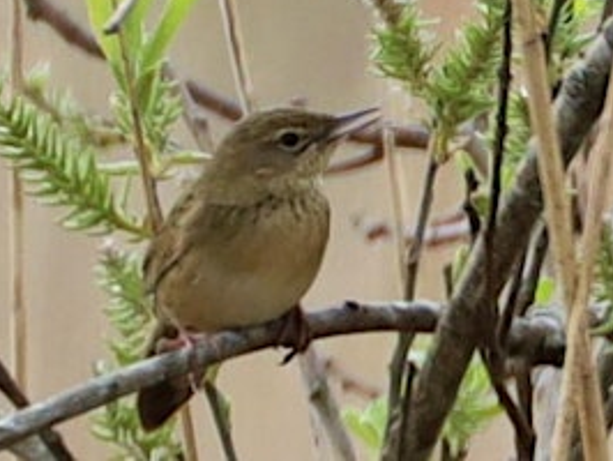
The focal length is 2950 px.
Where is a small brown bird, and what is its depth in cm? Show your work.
Pixel: (243, 236)
Opposite edges: (139, 420), (316, 114)
Apparent size = sqrt((316 - 139)^2 + (420 - 114)^2) = 354 px
Real size: about 11.0 cm
Distance from the camera = focal length * real size / apparent size = 2950 * 11.0 / 354 = 91.7 cm
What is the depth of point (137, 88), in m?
0.707
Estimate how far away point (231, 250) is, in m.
0.917
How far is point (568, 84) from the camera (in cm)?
71.0
